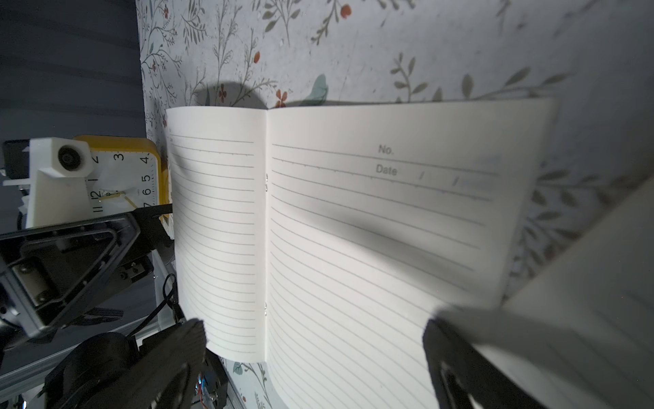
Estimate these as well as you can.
- What is the distance between the camera and the surface at (372, 374)?
A. 0.120 m
B. 0.067 m
- A
- Is the surface at (98, 300) farther from the camera than the surface at (388, 91), or is it the other way around?
A. the surface at (388, 91)
B. the surface at (98, 300)
- B
- I'm trying to tell which is farther from the camera, the surface at (160, 46) or the surface at (297, 362).
A. the surface at (160, 46)
B. the surface at (297, 362)
- A
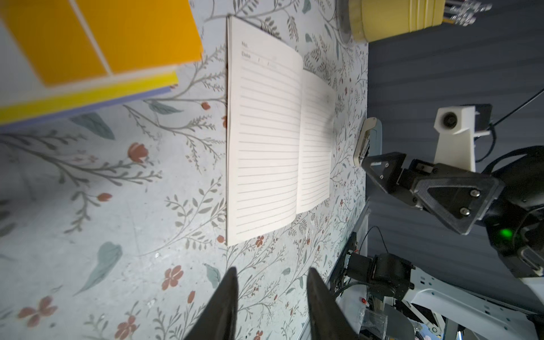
- What is the distance between the camera and the surface at (55, 147)?
A. 0.096 m
B. 0.414 m
C. 0.046 m
D. 0.199 m
- A
- Is the surface at (95, 148) farther from the camera than the surface at (284, 252), or is it the other way around?
A. the surface at (95, 148)
B. the surface at (284, 252)
- B
- I'm trying to tell which is farther from the camera, the surface at (150, 312) or the surface at (340, 20).
A. the surface at (150, 312)
B. the surface at (340, 20)
- B
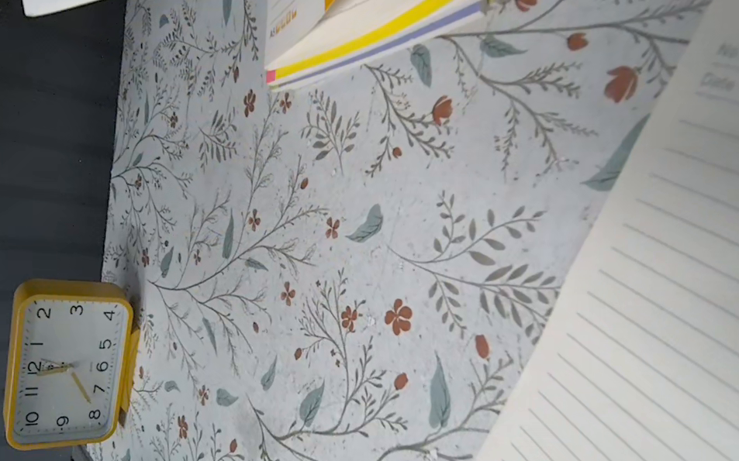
- What is the distance between the camera and the surface at (266, 96)?
A. 0.774 m
B. 0.362 m
- B
- Is the surface at (497, 169) farther from the camera than the surface at (245, 336), or is it the other way around?
A. the surface at (497, 169)
B. the surface at (245, 336)
- B
- I'm trying to tell which is farther from the camera, the surface at (334, 340) or the surface at (657, 450).
A. the surface at (657, 450)
B. the surface at (334, 340)
- B
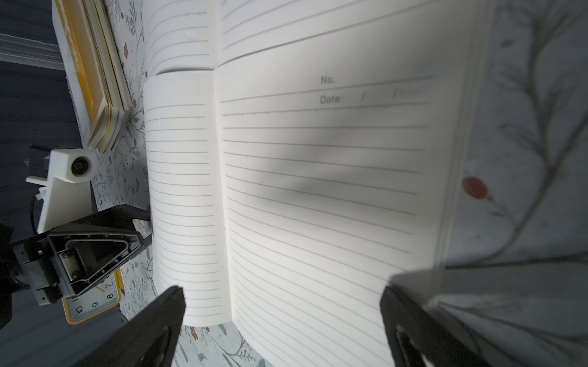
- What is the distance between the camera and the surface at (96, 61)?
A. 0.035 m
B. 0.134 m
C. 0.265 m
D. 0.068 m
- C
- Is the surface at (121, 183) farther from the camera than the surface at (408, 83), or is it the other way around?
A. the surface at (121, 183)
B. the surface at (408, 83)
- A
- I'm trying to tell which is farther from the camera, the surface at (509, 86) or the surface at (381, 289).
A. the surface at (381, 289)
B. the surface at (509, 86)
- A
